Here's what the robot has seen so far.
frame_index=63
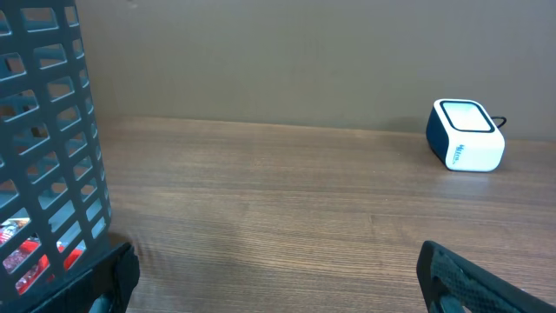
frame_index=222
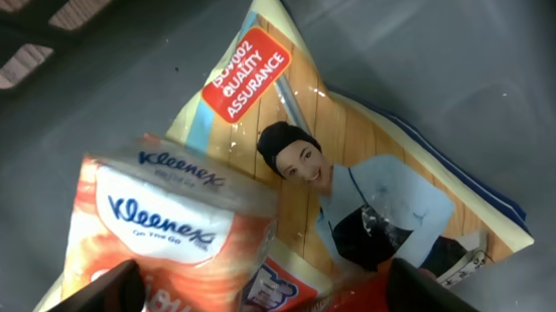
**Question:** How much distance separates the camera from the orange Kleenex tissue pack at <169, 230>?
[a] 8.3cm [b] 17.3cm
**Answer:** a

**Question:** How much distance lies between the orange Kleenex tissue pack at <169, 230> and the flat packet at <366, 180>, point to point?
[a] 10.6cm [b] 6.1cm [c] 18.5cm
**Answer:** b

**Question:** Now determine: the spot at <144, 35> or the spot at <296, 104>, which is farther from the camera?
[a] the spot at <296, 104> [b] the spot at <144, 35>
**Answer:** b

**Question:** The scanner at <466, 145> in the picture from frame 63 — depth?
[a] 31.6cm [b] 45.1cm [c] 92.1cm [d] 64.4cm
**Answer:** b

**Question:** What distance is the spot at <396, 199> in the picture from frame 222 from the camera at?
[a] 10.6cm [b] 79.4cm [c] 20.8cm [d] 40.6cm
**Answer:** a

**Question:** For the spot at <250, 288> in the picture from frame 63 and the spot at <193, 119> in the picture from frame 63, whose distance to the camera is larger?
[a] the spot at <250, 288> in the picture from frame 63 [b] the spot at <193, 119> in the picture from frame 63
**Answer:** b

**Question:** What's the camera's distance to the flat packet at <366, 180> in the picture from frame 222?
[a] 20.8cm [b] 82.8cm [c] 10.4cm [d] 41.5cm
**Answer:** c

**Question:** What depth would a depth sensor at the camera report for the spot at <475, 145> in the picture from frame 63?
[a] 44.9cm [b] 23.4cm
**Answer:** a

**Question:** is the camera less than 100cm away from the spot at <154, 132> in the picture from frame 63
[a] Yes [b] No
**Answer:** a

